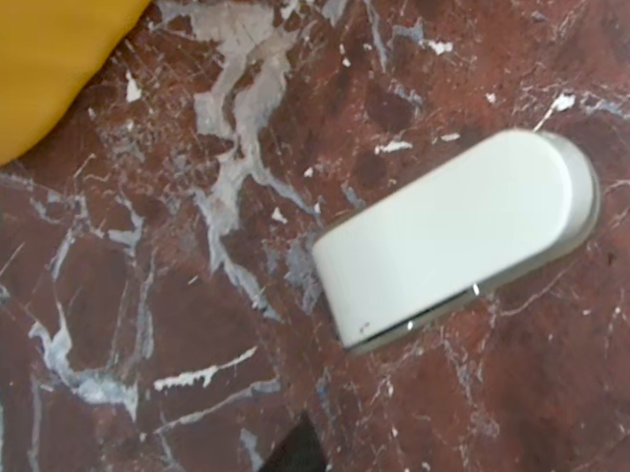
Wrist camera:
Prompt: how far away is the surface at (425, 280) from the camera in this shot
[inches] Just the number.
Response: 4.6

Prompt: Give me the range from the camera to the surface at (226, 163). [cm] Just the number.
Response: 18.1

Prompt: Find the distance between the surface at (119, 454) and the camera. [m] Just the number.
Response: 0.197

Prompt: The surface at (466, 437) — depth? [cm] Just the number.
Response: 15.0

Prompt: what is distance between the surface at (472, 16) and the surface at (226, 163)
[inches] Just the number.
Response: 3.1

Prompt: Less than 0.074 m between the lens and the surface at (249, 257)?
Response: No

